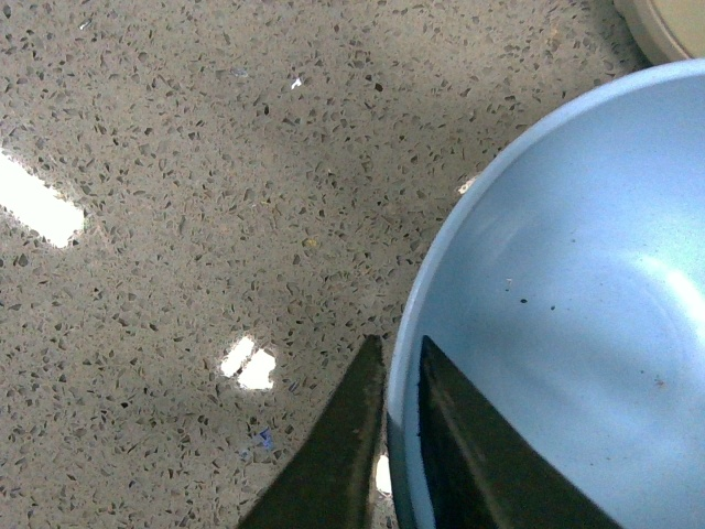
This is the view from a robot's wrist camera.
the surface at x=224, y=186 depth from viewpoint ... 5.1 inches
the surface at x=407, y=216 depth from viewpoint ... 5.2 inches
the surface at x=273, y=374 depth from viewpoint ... 5.0 inches
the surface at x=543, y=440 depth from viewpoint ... 4.9 inches
